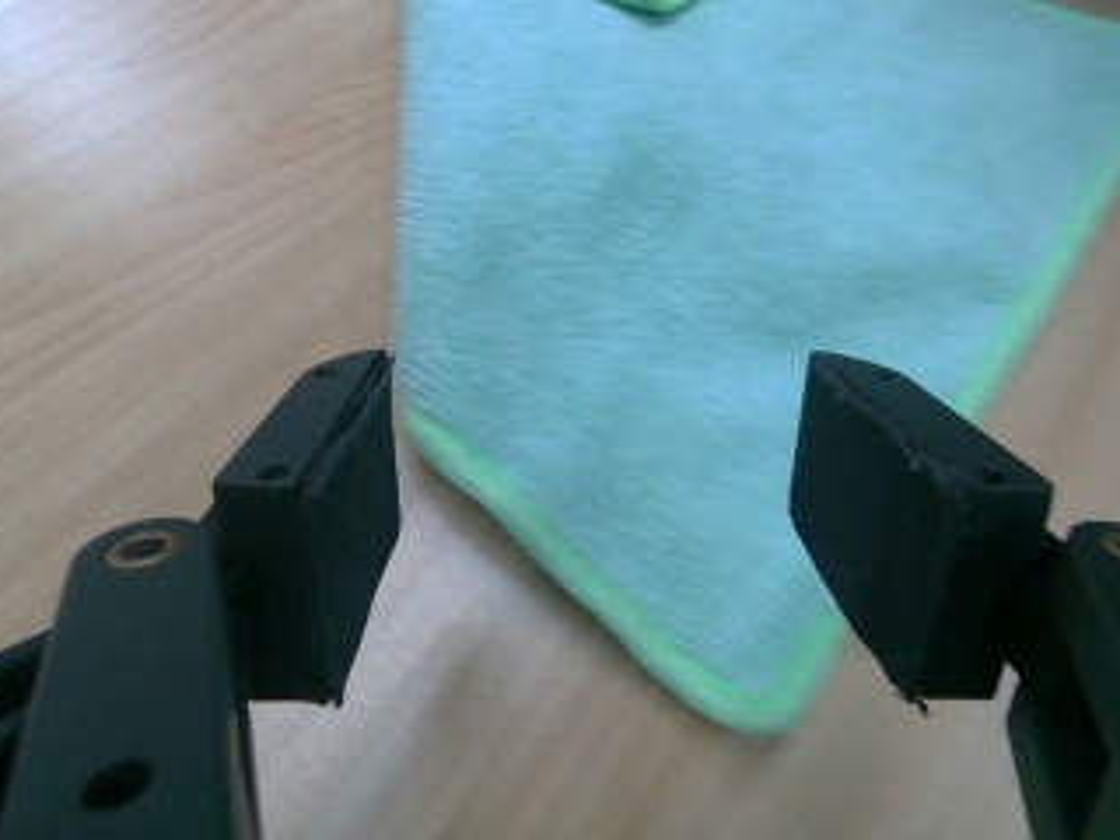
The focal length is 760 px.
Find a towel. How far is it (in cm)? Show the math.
Position in the image: (733, 183)
Opposite edges: (407, 52), (985, 401)
Size in pixels = √((985 - 407)² + (401 - 52)²) = 675 px
Real size ≈ 18.4 cm
Distance = focal length × real size / size in pixels = 760 × 18.4 / 675 = 20.7 cm
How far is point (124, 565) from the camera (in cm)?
7.1
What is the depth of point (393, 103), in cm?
21.5
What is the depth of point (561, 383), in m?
0.174
